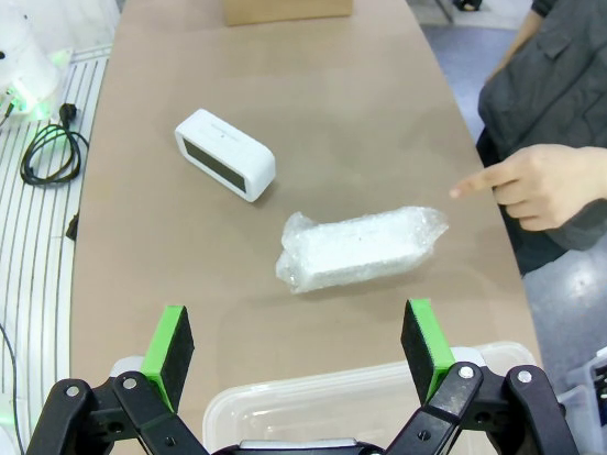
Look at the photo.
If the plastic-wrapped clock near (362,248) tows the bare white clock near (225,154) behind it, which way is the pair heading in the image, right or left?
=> right
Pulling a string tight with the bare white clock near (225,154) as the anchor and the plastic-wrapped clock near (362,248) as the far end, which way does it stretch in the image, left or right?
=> right
